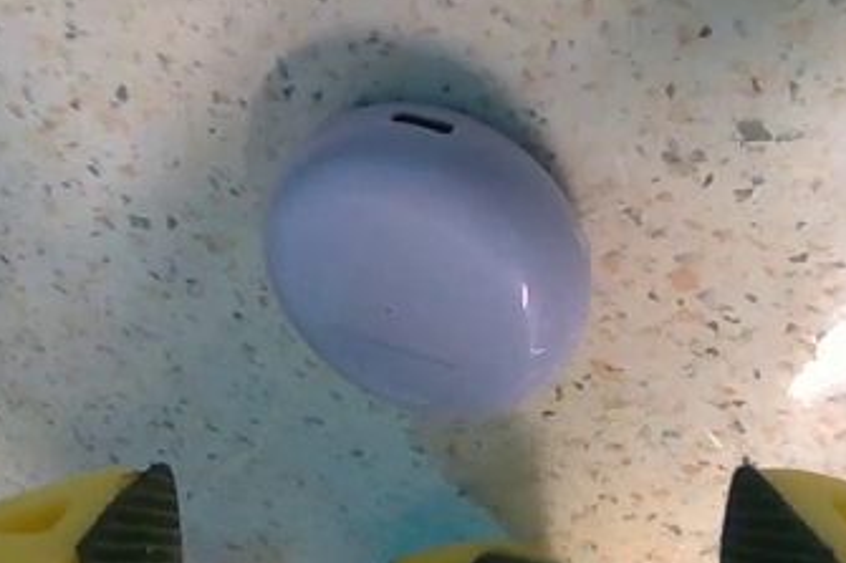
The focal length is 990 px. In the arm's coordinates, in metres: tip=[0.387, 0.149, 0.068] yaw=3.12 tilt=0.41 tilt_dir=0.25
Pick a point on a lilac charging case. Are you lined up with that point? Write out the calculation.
Lilac charging case: at (425, 248)
Where the gripper would land: (585, 235)
Error right in the picture: about -0.020 m
Error up in the picture: about -0.001 m
Picture right, in the arm's axes = (cos(yaw), sin(yaw)) = (cos(3.12), sin(3.12)) = (-1.000, 0.022)
Picture up, in the arm's axes = (-sin(yaw), cos(yaw)) = (-0.022, -1.000)
Move = error right * picture right + error up * picture up = -0.020 * (-1.000, 0.022) + (-0.001) * (-0.022, -1.000) = (0.020, 0.001) m
New position = tip + move = (0.387, 0.149) + (0.020, 0.001) = (0.407, 0.150) m
Length of the move = sqrt(0.020^2 + 0.001^2) = 0.02002 m
Lined up (within 0.02 m)? 0.02002 >= 0.02, so no
